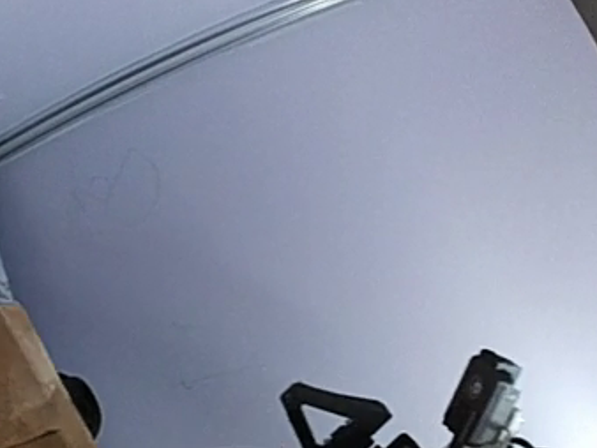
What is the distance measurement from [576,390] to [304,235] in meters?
0.433

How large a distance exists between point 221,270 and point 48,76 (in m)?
0.371

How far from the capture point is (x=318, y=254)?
31.65 inches

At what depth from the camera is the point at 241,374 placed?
78.1cm

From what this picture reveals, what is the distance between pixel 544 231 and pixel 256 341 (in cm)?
42.5

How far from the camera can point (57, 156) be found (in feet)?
2.863

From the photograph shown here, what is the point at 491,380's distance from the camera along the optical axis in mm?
322

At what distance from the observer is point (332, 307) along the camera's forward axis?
78.9 centimetres

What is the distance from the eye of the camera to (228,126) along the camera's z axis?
85.3 centimetres

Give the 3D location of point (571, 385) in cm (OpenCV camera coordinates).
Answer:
(37.6, 20.9, 73.7)

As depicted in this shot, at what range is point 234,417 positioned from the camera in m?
0.771

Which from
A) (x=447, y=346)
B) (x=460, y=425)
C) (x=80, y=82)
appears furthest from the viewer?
(x=80, y=82)

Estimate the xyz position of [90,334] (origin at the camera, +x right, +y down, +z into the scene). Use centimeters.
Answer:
(-29.8, 15.7, 81.1)

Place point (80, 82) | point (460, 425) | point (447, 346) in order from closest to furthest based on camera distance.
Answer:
point (460, 425) < point (447, 346) < point (80, 82)

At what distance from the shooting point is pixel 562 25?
2.751ft

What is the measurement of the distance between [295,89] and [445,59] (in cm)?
22.6

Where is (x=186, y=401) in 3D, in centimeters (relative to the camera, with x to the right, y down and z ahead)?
(-15.2, 24.2, 78.0)

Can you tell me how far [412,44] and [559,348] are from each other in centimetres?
47.7

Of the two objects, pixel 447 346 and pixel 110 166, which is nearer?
pixel 447 346

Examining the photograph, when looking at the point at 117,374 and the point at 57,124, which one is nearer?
the point at 117,374

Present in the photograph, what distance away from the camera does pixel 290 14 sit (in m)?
0.865

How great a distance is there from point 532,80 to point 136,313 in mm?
668
